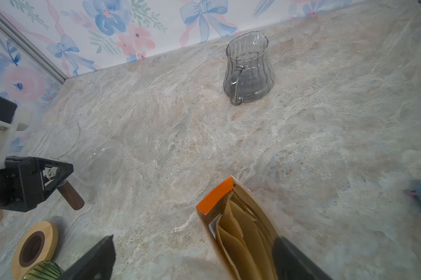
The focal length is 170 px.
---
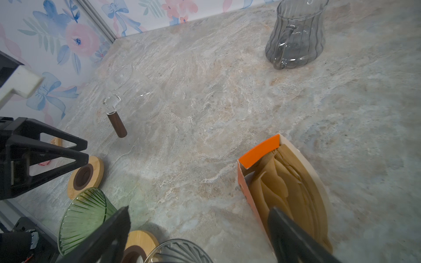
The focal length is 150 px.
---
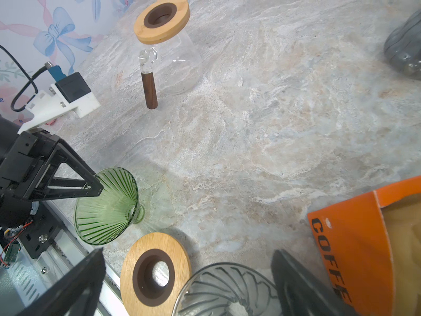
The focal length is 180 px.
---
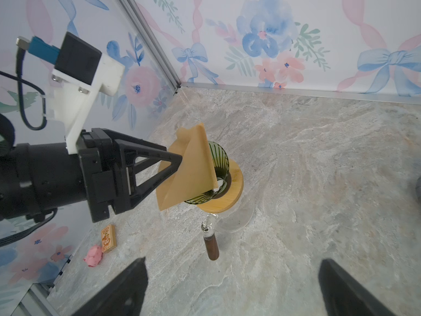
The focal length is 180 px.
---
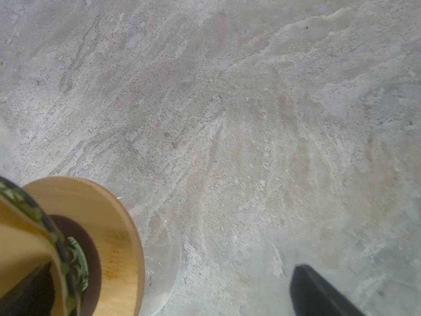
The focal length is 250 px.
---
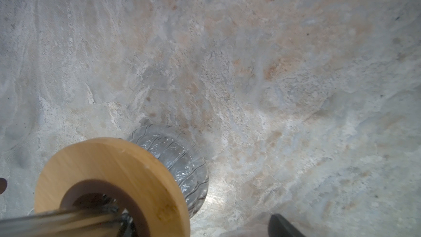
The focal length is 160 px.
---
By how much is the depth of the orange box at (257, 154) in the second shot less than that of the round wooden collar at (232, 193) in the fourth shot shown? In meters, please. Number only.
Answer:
0.153
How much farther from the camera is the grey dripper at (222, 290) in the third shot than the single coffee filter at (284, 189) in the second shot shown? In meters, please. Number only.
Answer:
0.025
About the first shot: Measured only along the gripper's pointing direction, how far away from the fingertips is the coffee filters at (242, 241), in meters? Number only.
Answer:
0.048
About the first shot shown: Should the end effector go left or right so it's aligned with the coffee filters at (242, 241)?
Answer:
right
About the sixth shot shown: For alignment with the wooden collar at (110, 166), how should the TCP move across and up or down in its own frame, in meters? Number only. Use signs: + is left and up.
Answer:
(0.043, 0.033)
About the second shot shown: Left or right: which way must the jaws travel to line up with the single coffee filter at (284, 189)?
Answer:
right
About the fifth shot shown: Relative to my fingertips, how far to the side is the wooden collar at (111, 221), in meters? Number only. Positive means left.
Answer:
0.031
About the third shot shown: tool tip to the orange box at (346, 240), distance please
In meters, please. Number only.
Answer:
0.160
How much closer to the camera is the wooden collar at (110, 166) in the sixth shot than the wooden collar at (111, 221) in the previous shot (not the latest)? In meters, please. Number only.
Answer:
0.050
